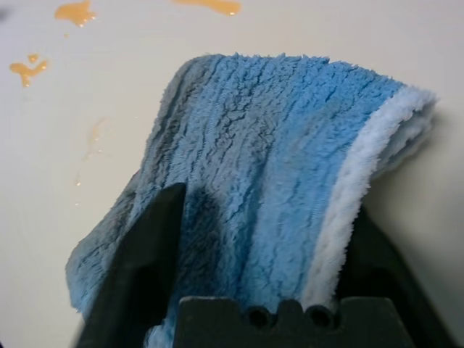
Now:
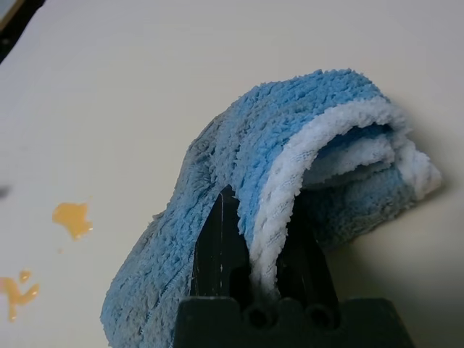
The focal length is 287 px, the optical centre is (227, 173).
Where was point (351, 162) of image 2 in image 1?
moved
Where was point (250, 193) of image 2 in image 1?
moved
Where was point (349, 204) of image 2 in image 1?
moved
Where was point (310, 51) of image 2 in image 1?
out of view
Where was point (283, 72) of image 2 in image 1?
out of view
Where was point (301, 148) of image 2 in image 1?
moved
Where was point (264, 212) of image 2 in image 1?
moved
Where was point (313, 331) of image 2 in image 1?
on the gripper
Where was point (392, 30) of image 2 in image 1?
out of view
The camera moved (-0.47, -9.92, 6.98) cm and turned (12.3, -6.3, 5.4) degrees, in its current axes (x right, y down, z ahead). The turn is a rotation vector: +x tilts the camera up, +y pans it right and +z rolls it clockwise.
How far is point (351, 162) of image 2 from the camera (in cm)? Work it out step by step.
Same point in image 1: it moved, so can't triangulate
Estimated depth ≈ 10.1 cm
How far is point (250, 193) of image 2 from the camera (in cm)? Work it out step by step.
Same point in image 1: it moved, so can't triangulate
Estimated depth ≈ 9.6 cm
